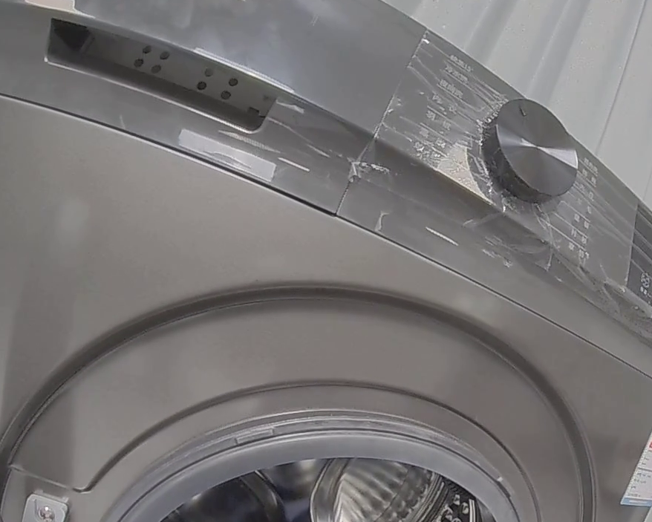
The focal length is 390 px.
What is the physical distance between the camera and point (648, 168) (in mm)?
885

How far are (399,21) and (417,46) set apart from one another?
0.058 ft

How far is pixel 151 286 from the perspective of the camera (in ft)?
0.590

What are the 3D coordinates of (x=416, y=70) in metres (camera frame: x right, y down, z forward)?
(0.041, -0.101, 0.197)

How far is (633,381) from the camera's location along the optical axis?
21.8 cm

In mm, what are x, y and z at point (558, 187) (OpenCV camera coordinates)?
(121, -46, 188)

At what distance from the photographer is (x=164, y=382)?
0.186 m

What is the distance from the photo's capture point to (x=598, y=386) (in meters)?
0.213

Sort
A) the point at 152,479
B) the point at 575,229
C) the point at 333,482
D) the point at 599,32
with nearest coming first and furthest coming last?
the point at 152,479 → the point at 575,229 → the point at 333,482 → the point at 599,32

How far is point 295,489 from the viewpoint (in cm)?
46.0

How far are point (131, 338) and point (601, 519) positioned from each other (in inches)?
14.32

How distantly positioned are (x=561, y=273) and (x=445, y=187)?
0.090 meters

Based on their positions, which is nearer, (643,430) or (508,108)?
(508,108)

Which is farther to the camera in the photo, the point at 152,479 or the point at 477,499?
the point at 477,499

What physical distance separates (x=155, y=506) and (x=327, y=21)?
253 mm

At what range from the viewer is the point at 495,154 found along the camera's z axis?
18.9 centimetres

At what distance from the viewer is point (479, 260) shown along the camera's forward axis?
198 millimetres

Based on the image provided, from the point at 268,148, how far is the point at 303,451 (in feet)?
0.481

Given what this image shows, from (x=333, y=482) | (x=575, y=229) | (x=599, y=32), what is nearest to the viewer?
(x=575, y=229)

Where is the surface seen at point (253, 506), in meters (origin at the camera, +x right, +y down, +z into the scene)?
(-0.120, 0.324, 0.476)

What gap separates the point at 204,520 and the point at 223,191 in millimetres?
532

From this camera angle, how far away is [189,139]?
181mm
